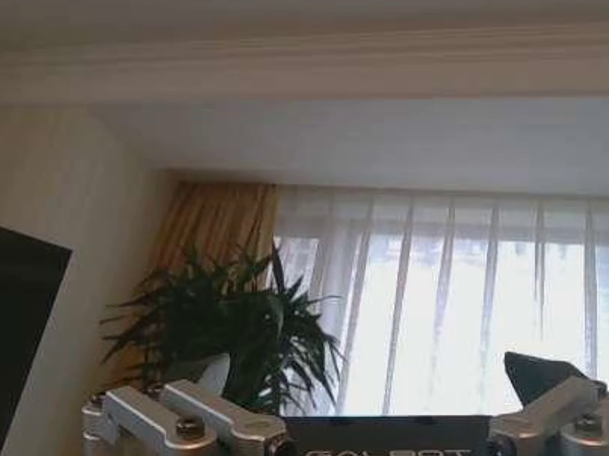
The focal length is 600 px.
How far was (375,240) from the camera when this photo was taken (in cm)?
267.3

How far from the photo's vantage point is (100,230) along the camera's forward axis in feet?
8.018

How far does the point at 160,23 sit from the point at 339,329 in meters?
1.398

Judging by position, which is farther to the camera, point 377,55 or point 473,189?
point 473,189

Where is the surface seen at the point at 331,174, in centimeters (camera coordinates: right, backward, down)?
(11.9, -253.4, -23.0)

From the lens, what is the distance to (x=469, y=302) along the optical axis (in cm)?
242.2

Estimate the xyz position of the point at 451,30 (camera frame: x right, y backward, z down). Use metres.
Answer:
(0.468, -1.867, -0.630)

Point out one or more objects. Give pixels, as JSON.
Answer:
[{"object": "curtained window", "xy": [487, 313]}]

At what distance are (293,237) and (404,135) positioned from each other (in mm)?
900

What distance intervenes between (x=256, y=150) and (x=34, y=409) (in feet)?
4.149

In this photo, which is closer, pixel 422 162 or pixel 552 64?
pixel 552 64

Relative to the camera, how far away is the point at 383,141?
2.176 metres

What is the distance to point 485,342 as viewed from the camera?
2334mm

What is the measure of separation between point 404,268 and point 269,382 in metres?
0.959

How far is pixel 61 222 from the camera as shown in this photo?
7.388 ft

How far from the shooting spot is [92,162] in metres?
2.388

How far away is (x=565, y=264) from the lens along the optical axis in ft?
7.787

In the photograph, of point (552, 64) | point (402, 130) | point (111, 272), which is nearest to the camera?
point (552, 64)
